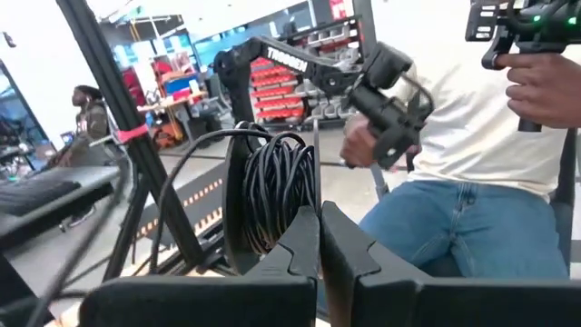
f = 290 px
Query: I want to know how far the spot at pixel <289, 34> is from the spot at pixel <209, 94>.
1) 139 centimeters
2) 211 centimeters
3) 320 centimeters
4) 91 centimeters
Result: 2
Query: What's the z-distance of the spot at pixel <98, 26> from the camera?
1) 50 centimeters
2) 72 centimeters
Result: 1
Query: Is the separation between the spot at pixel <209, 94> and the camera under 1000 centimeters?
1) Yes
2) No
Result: 1
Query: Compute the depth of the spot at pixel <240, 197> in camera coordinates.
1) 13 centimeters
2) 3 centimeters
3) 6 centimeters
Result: 1
